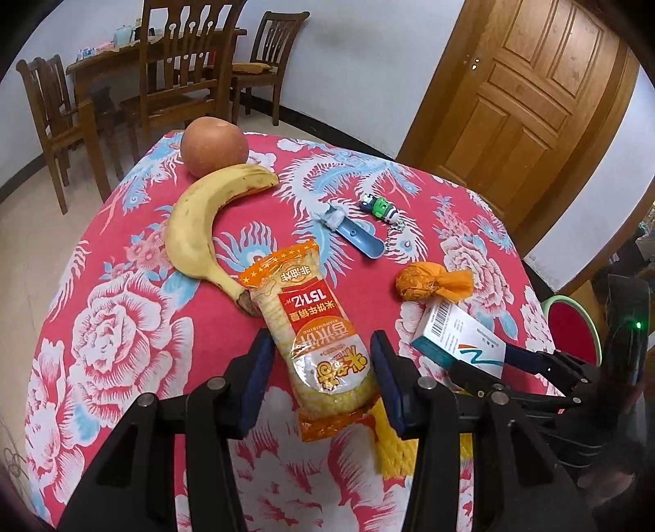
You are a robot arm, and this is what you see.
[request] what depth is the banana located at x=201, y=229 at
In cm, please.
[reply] Roughly 16.5 centimeters from the viewpoint.
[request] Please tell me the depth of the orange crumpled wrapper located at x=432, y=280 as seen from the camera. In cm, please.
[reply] Its depth is about 19.7 centimeters.
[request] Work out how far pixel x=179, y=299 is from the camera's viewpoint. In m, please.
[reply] I'd say 0.158 meters.
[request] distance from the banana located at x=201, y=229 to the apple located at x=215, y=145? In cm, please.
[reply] About 10.1 centimeters apart.
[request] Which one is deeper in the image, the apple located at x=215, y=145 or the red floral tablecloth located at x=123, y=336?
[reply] Probably the apple.
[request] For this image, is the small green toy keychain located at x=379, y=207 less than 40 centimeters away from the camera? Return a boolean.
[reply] true
